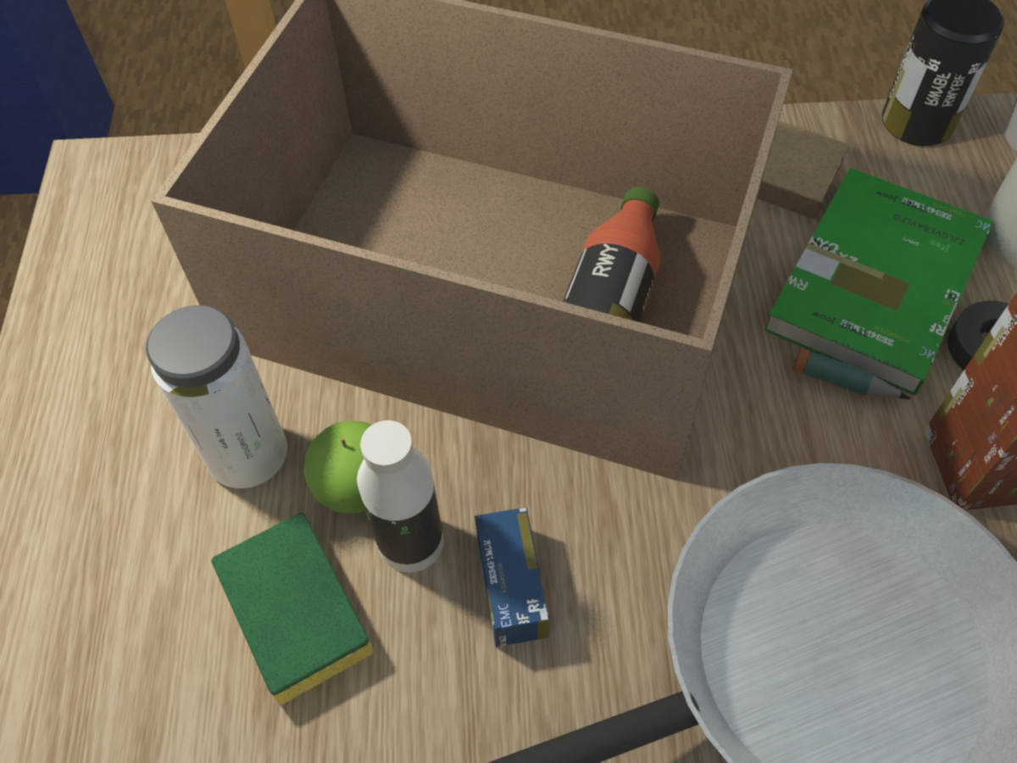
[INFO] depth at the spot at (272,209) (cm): 82
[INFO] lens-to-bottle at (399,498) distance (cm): 61
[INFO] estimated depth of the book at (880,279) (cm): 80
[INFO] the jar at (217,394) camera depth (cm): 63
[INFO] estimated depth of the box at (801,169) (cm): 87
